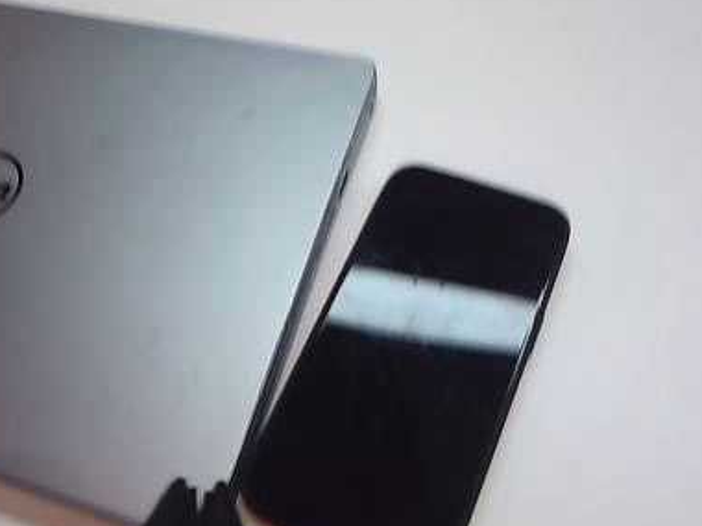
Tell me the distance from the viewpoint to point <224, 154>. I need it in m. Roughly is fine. Maybe 0.38 m.
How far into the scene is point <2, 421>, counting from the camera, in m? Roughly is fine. Approximately 0.32 m.
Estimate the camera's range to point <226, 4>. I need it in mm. Around 453 mm.
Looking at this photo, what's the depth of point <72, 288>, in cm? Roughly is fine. 35 cm or so.
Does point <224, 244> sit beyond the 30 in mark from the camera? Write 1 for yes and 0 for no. 0
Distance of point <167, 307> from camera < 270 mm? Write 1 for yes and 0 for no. 0
